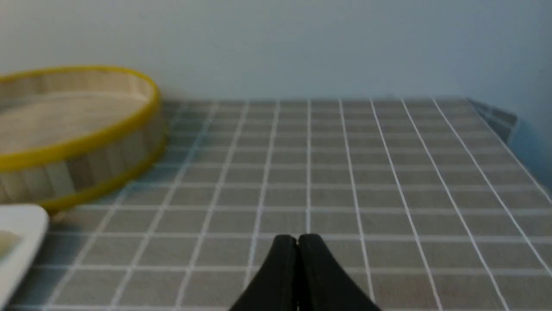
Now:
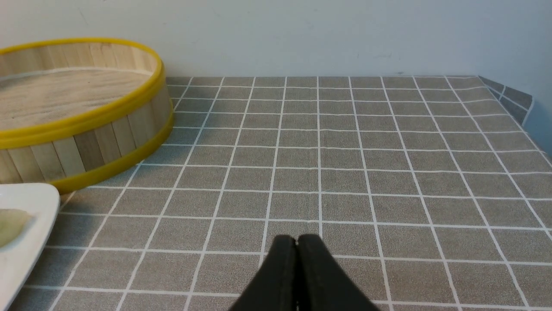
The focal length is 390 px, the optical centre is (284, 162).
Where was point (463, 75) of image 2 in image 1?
[450, 96]
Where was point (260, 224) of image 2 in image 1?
[248, 240]
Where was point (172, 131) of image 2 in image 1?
[163, 153]
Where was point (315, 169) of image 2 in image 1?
[305, 187]
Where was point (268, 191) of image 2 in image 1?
[257, 209]
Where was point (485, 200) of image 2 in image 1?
[469, 213]
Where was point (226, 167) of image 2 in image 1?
[215, 186]
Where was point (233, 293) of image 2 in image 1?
[219, 306]
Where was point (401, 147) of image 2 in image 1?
[389, 165]
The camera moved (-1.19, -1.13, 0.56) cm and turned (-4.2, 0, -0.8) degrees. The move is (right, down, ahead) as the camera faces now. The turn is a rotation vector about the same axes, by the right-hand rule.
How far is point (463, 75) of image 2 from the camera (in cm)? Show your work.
Match in image 1: (450, 96)
Lens distortion: small
With the camera's turn undone = (450, 96) rotated by (4.2, 0, 0.8) degrees = (454, 69)
Disparity in x = 454 - 463 = -9 px, too small to triangulate
Estimated depth ~ 58.2 cm
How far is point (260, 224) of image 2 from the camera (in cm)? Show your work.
Match in image 1: (248, 240)
Lens distortion: small
With the camera's turn undone = (248, 240) rotated by (4.2, 0, 0.8) degrees = (248, 210)
Disparity in y = 210 - 224 = -14 px
Pixels from centre = 210 - 162 = 48 px
Depth = (focal length * move down - pixels from centre * move ahead) / disparity = (390 * (-1.13) - 48 * 0.56) / (-14) = (-440.7 - 26.88) / (-14) = -467.58 / (-14) = 33.4 cm
